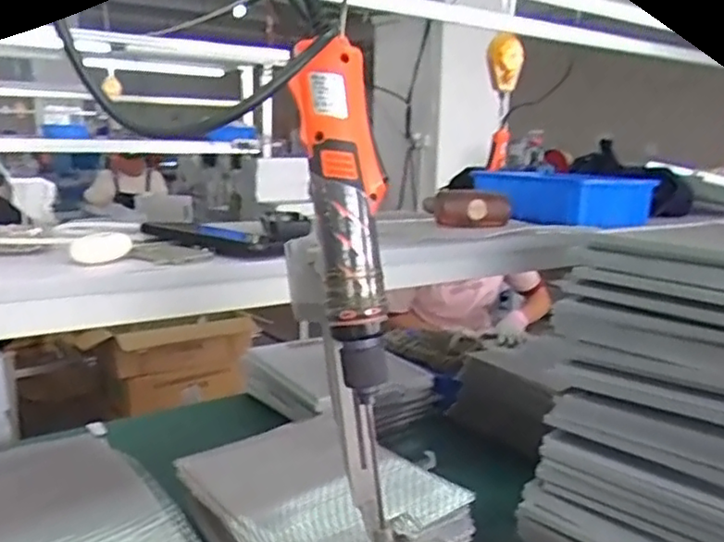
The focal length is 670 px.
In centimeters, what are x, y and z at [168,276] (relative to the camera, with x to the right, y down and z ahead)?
(-18.1, 0.5, 62.7)

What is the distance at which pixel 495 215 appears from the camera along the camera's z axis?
912 millimetres

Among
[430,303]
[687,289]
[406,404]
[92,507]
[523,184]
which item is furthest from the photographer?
[430,303]

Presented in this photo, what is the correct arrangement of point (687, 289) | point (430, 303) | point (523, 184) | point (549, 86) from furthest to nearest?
point (430, 303), point (549, 86), point (523, 184), point (687, 289)

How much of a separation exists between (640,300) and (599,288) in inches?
1.98

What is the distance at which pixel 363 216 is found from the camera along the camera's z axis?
1.285 feet

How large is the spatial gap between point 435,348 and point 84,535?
994 mm

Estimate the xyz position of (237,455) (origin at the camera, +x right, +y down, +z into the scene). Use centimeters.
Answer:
(-20.9, 30.9, 112.1)

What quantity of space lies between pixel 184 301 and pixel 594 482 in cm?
48.2

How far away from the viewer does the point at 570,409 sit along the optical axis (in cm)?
74.6

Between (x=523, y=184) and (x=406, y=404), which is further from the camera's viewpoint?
(x=406, y=404)

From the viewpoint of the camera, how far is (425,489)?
0.913m

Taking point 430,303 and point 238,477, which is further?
point 430,303

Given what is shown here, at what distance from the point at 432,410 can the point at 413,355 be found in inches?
5.30

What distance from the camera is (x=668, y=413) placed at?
0.664 m

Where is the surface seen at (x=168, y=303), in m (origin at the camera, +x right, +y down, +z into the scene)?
(-0.184, 0.031, 0.637)

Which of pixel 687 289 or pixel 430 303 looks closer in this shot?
pixel 687 289

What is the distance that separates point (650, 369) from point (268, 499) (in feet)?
2.195

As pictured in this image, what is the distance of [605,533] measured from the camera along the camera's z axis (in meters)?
0.723

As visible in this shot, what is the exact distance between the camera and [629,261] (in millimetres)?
682

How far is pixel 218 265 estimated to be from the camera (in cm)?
62.9

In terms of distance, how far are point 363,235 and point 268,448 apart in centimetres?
81.3

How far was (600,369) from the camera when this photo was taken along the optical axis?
71.4cm
